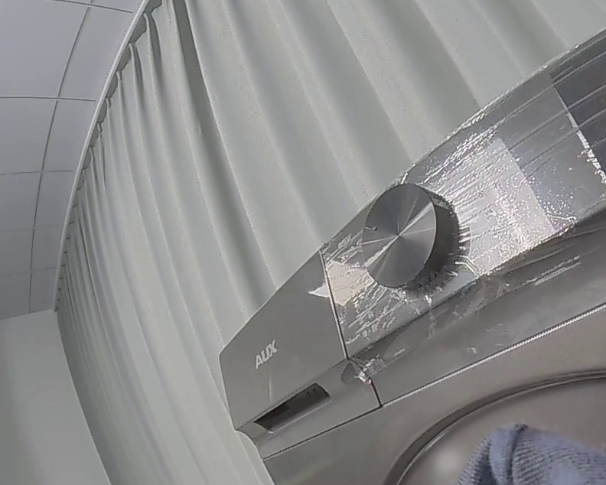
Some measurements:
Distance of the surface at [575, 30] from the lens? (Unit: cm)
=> 62.8 centimeters
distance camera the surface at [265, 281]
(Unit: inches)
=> 48.9 inches
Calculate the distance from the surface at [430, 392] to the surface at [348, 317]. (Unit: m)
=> 0.076 meters
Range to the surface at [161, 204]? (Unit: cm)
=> 180.7 centimeters
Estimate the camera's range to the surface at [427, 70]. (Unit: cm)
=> 85.4 centimeters
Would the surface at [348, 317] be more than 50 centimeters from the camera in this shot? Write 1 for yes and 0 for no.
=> 0
